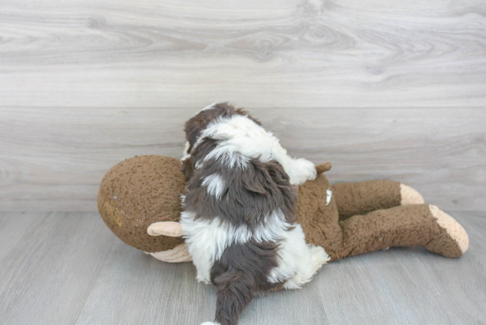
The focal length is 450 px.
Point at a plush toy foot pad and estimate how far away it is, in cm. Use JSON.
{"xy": [448, 235], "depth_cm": 69.9}
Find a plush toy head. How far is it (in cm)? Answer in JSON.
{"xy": [142, 200], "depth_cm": 65.0}
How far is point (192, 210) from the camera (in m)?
0.624
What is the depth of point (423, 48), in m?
0.768
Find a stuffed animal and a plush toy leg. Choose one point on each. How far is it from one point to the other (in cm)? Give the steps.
Stuffed animal: at (318, 212), depth ≈ 70.2 cm
Plush toy leg: at (404, 231), depth ≈ 69.7 cm
Gap in the image plane ≈ 13.6 cm
Depth gap = 70.2 - 69.7 = 0.5 cm
Distance = √(gap in the image plane² + depth gap²) = √(13.6² + 0.5²) = 13.6 cm
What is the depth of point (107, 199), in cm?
66.9
